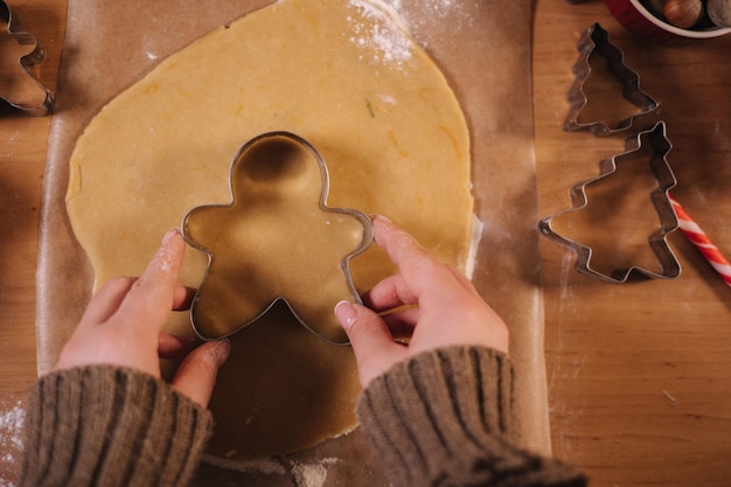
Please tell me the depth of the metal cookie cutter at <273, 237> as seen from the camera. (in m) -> About 0.345 m
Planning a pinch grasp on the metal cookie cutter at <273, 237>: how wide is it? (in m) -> About 0.103 m
